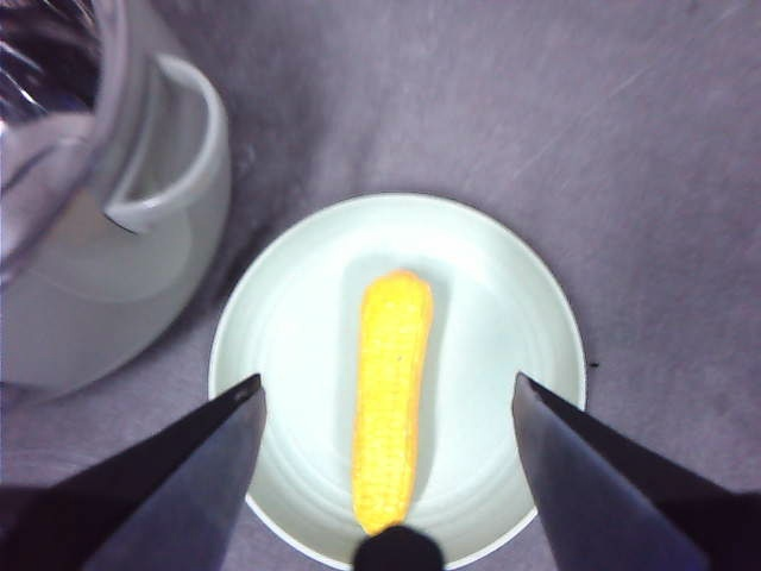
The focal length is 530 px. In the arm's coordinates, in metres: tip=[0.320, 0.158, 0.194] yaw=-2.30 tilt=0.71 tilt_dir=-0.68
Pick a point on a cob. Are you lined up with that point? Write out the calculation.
Cob: pixel (390, 400)
Going straight down, the gripper lands at: (398, 429)
Offset right in the picture ≈ -0.004 m
Offset up in the picture ≈ 0.014 m
Picture right, in the arm's axes = (cos(yaw), sin(yaw)) = (cos(-2.30), sin(-2.30)) = (-0.666, -0.746)
Picture up, in the arm's axes = (-sin(yaw), cos(yaw)) = (0.746, -0.666)
Move = offset right × picture right + offset up × picture up = -0.004 × (-0.666, -0.746) + 0.014 × (0.746, -0.666) = (0.013, -0.006) m
New position = tip + move = (0.320, 0.158) + (0.013, -0.006) = (0.333, 0.152) m
Length of the move = √(0.013² + (-0.006)²) = 0.014 m
Lined up (within 0.02 m)? 0.014 < 0.02, so yes
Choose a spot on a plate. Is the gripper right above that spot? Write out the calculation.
Plate: pixel (285, 322)
Going straight down, the gripper lands at: (398, 429)
Offset right in the picture ≈ -0.067 m
Offset up in the picture ≈ 0.062 m
Picture right, in the arm's axes = (cos(yaw), sin(yaw)) = (cos(-2.30), sin(-2.30)) = (-0.666, -0.746)
Picture up, in the arm's axes = (-sin(yaw), cos(yaw)) = (0.746, -0.666)
Move = offset right × picture right + offset up × picture up = -0.067 × (-0.666, -0.746) + 0.062 × (0.746, -0.666) = (0.091, 0.009) m
New position = tip + move = (0.320, 0.158) + (0.091, 0.009) = (0.411, 0.167) m
Length of the move = √(0.091² + 0.009²) = 0.091 m
Lined up (within 0.02 m)? 0.091 ≥ 0.02, so no
